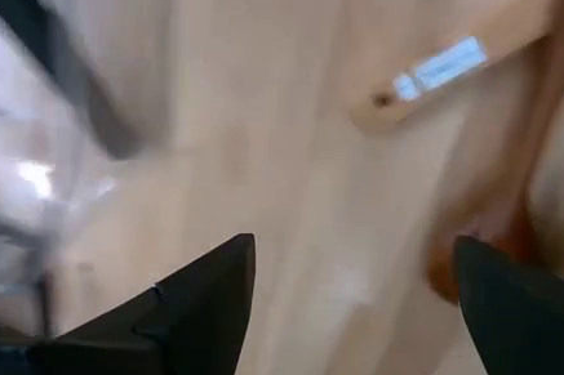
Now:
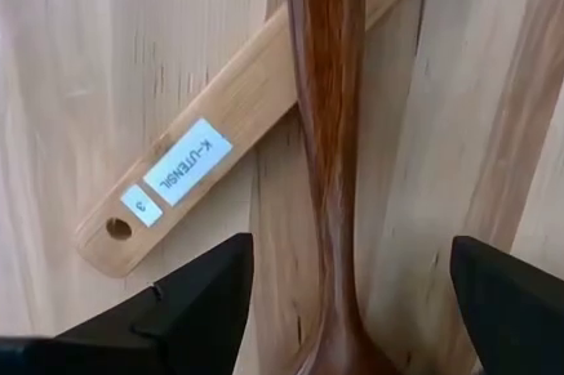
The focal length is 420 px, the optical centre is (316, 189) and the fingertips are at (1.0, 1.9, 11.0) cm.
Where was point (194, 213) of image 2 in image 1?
[441, 98]
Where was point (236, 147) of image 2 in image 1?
[489, 59]
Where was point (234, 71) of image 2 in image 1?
[505, 6]
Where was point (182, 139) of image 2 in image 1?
[453, 48]
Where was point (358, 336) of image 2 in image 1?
[519, 207]
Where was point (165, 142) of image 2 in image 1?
[439, 48]
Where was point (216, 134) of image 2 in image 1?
[478, 48]
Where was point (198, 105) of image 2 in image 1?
[473, 26]
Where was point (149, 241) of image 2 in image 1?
[400, 113]
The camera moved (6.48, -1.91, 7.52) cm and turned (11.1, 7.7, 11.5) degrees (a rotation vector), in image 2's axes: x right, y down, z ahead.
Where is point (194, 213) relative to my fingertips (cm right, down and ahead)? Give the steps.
In image 1: (441, 98)
Lens distortion: small
Without the rotation = (441, 98) rotated by (-11.1, -7.7, -11.5) degrees = (368, 165)
Parallax in x = 368 - 194 = 174 px
Pixels from centre = 368 - 316 = 52 px
Depth = (focal length × move right - pixels from centre × move ahead) / parallax = (420 × 6.48 - 52 × 7.52) / 174 = (2721.6 - 391.04) / 174 = 2330.56 / 174 = 13.4 cm
Right of the camera = (x - centre x) × depth / focal length = (194 - 316) × 13.4 / 420 = -3.9 cm
Down from the camera = (y - centre y) × depth / focal length = (213 - 189) × 13.4 / 420 = 0.8 cm
From the fingertips = (right, down, depth) - fingertips = (-3.9, 0.8, 13.4) - (1.0, 1.9, 11.0) = (-4.9, -1.1, 2.4) cm
Between the fingers? no
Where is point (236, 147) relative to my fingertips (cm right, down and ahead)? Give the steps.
In image 1: (489, 59)
Lens distortion: small
Without the rotation = (489, 59) rotated by (-11.1, -7.7, -11.5) degrees = (402, 124)
Parallax in x = 402 - 236 = 166 px
Pixels from centre = 402 - 316 = 86 px
Depth = (focal length × move right - pixels from centre × move ahead) / parallax = (420 × 6.48 - 86 × 7.52) / 166 = (2721.6 - 646.72) / 166 = 2074.88 / 166 = 12.5 cm
Right of the camera = (x - centre x) × depth / focal length = (236 - 316) × 12.5 / 420 = -2.4 cm
Down from the camera = (y - centre y) × depth / focal length = (147 - 189) × 12.5 / 420 = -1.2 cm
From the fingertips = (right, down, depth) - fingertips = (-2.4, -1.2, 12.5) - (1.0, 1.9, 11.0) = (-3.4, -3.1, 1.5) cm
Between the fingers? no
